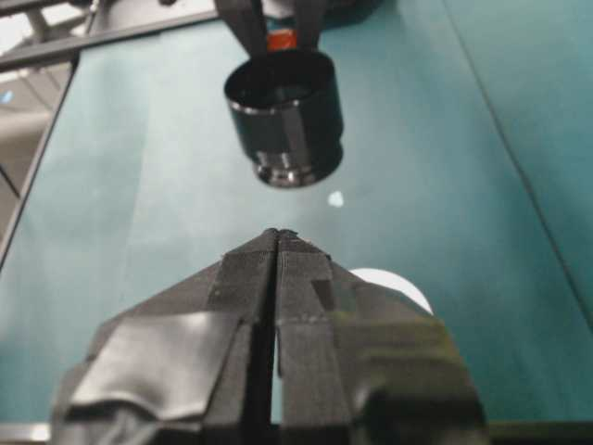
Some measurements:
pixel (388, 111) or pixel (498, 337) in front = Pixel (498, 337)
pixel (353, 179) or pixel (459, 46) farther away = Pixel (459, 46)
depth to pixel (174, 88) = 66.7 cm
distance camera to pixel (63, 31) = 83.5 cm
